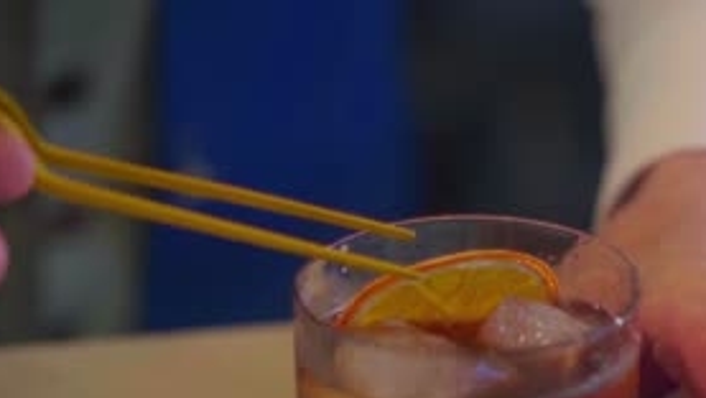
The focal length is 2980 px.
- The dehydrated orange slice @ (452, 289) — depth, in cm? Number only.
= 75.5
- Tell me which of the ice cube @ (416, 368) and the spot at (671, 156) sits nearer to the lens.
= ice cube @ (416, 368)
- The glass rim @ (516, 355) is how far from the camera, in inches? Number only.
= 27.8
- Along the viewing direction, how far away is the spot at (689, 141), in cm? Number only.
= 97.6
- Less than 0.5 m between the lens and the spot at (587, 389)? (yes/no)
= no
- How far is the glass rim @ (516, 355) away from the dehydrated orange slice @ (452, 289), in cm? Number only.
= 5.5
